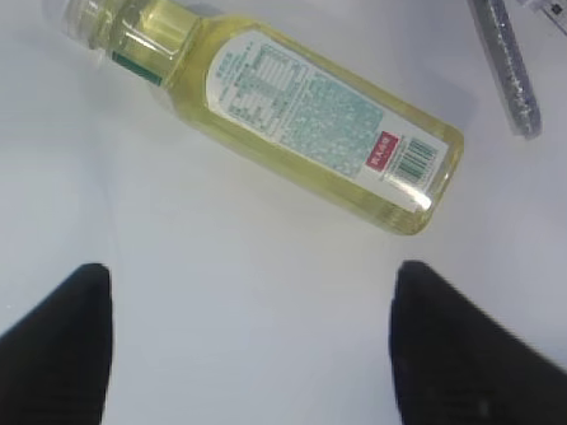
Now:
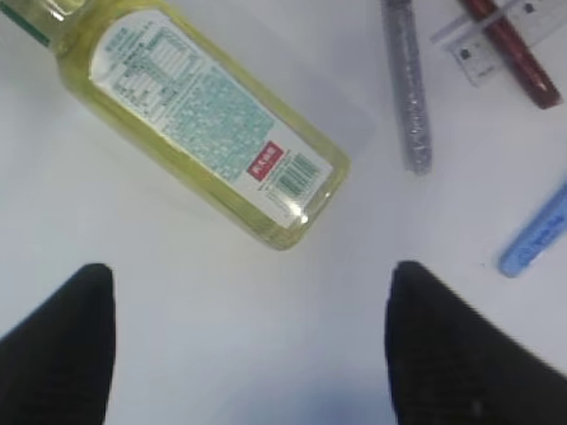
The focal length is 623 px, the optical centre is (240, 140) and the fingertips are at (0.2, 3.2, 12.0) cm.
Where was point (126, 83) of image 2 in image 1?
[239, 103]
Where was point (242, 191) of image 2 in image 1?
[364, 184]
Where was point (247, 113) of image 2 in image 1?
[357, 109]
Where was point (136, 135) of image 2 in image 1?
[252, 149]
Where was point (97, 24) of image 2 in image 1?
[202, 55]
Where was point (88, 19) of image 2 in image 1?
[192, 52]
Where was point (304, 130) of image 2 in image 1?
[412, 115]
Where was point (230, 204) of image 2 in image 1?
[352, 197]
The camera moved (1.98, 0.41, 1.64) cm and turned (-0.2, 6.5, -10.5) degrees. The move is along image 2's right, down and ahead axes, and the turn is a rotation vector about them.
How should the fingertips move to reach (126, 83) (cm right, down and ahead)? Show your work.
Match in image 1: (239, 103)
Lens distortion: small
Corrected for the turn = (239, 103) rotated by (0.2, -6.5, 10.5) degrees = (175, 95)
Parallax in x = 175 - 126 = 49 px
Pixels from centre = 175 - 240 = -65 px
Depth = (focal length * move right - pixels from centre * move ahead) / parallax = (623 * 1.98 - (-65) * 1.64) / 49 = (1233.54 - (-106.6)) / 49 = 1340.14 / 49 = 27.3 cm
Right of the camera = (x - centre x) * depth / focal length = (126 - 240) * 27.3 / 623 = -5.0 cm
Down from the camera = (y - centre y) * depth / focal length = (83 - 140) * 27.3 / 623 = -2.5 cm
From the fingertips = (right, down, depth) - fingertips = (-5.0, -2.5, 27.3) - (0.2, 3.2, 12.0) = (-5.2, -5.7, 15.3) cm
If I closed now, would that point be between the fingertips? no
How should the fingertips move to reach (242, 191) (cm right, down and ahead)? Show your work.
Match in image 1: (364, 184)
Lens distortion: small
Corrected for the turn = (364, 184) rotated by (0.2, -6.5, 10.5) degrees = (283, 196)
Parallax in x = 283 - 242 = 41 px
Pixels from centre = 283 - 240 = 43 px
Depth = (focal length * move right - pixels from centre * move ahead) / parallax = (623 * 1.98 - 43 * 1.64) / 41 = (1233.54 - 70.52) / 41 = 1163.02 / 41 = 28.4 cm
Right of the camera = (x - centre x) * depth / focal length = (242 - 240) * 28.4 / 623 = 0.1 cm
Down from the camera = (y - centre y) * depth / focal length = (191 - 140) * 28.4 / 623 = 2.3 cm
From the fingertips = (right, down, depth) - fingertips = (0.1, 2.3, 28.4) - (0.2, 3.2, 12.0) = (-0.1, -0.9, 16.4) cm
If I closed now, would that point be between the fingertips? no
